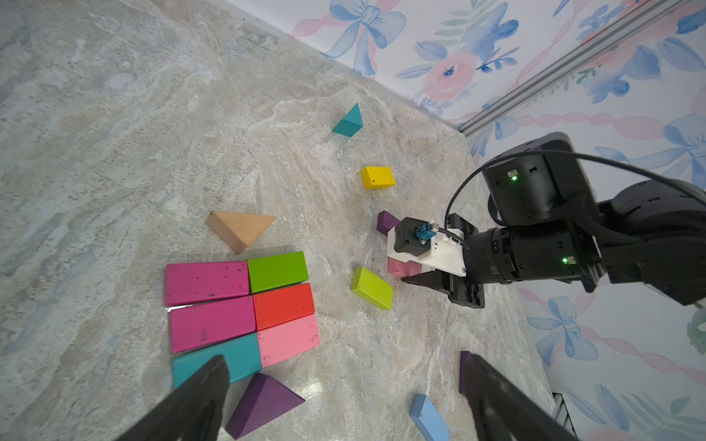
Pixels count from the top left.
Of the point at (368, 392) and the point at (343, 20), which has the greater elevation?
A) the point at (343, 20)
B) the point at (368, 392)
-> A
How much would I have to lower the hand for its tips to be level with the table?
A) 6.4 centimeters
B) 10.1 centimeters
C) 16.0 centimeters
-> C
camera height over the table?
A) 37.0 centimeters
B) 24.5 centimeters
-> B
